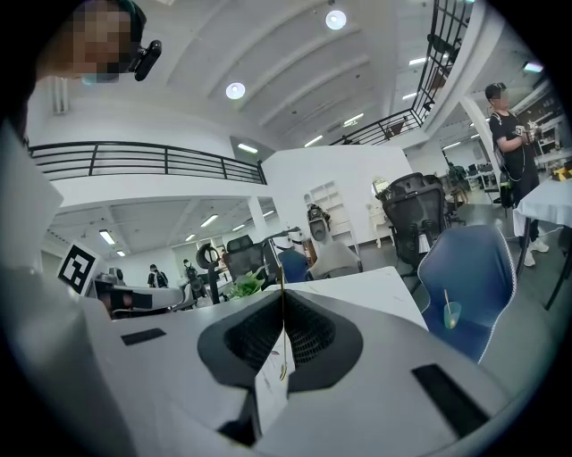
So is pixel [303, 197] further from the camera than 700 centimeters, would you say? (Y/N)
N

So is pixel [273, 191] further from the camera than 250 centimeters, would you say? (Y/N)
Y

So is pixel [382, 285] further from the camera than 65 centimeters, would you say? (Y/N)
N

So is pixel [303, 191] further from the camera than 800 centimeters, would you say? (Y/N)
N

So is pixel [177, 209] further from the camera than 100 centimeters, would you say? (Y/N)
Y

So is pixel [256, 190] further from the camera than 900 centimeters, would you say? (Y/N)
N

